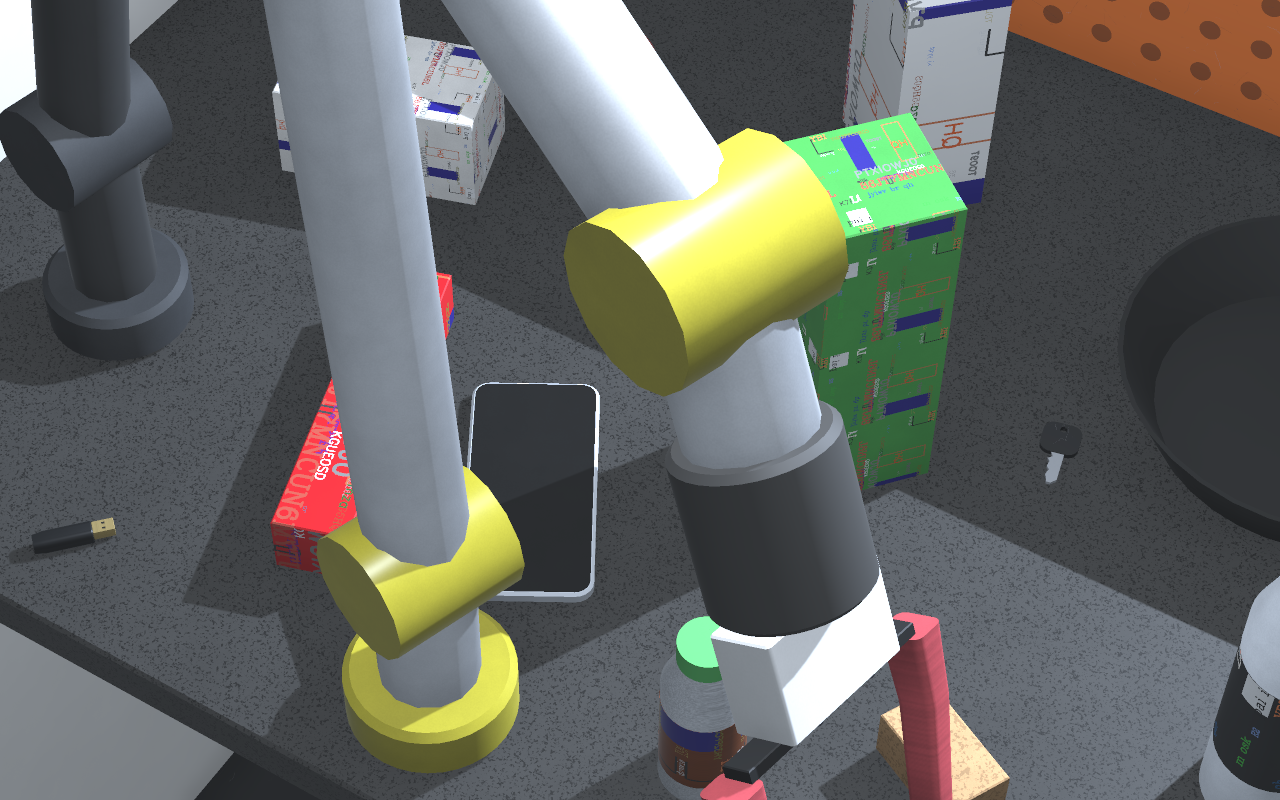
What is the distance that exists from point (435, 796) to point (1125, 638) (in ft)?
1.238

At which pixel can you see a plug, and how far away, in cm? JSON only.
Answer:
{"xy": [72, 535], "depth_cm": 142.3}

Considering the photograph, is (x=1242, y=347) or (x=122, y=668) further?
(x=1242, y=347)

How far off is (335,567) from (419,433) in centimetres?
11.7

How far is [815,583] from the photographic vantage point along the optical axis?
95.0 cm

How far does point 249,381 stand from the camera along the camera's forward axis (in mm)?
1510

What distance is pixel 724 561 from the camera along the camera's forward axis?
3.121 feet

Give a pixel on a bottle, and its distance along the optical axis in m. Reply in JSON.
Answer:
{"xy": [694, 715], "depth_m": 1.269}

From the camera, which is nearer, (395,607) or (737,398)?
(737,398)

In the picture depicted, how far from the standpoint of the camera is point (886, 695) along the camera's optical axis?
1.373m

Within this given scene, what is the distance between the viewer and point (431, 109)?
1562 mm

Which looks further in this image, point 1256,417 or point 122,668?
point 1256,417

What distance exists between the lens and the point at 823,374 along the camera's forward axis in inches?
53.99

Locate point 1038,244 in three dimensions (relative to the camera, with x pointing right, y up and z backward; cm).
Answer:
(24.2, 9.4, -158.8)

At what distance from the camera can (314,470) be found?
1418 mm

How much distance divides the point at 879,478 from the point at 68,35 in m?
0.499

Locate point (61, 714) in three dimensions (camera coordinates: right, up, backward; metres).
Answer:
(-0.439, -0.239, -1.985)

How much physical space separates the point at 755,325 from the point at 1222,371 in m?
0.675

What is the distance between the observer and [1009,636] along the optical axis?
1.398 metres
